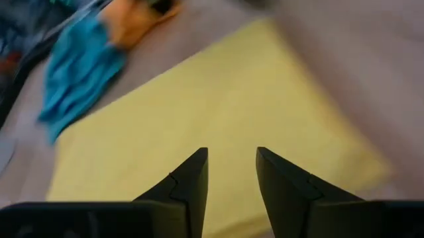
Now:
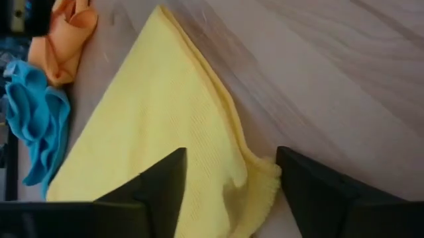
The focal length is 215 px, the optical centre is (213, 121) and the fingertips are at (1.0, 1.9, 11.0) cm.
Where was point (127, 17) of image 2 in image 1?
[214, 19]
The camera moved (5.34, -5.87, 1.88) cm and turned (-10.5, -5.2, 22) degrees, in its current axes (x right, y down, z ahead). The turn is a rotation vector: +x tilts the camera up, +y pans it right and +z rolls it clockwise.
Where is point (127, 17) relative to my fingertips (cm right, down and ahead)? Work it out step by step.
Same point in image 1: (214, 19)
Lens distortion: small
Corrected for the turn = (214, 19) rotated by (10.5, 5.2, -22) degrees = (184, -29)
Parallax in x = 184 − 127 = 57 px
Pixels from centre = 184 − 213 = -29 px
Depth = (focal length × move right − pixels from centre × move ahead) / parallax = (215 × 5.34 − (-29) × 1.88) / 57 = (1148.1 − (-54.52)) / 57 = 1202.62 / 57 = 21.1 cm
Right of the camera = (x − centre x) × depth / focal length = (127 − 213) × 21.1 / 215 = -8.4 cm
Down from the camera = (y − centre y) × depth / focal length = (17 − 121) × 21.1 / 215 = -10.2 cm
From the fingertips = (right, down, depth) − fingertips = (-8.4, -10.2, 21.1) − (1.0, 1.9, 11.0) = (-9.4, -12.1, 10.1) cm
If I closed now, would that point be between the fingertips? no
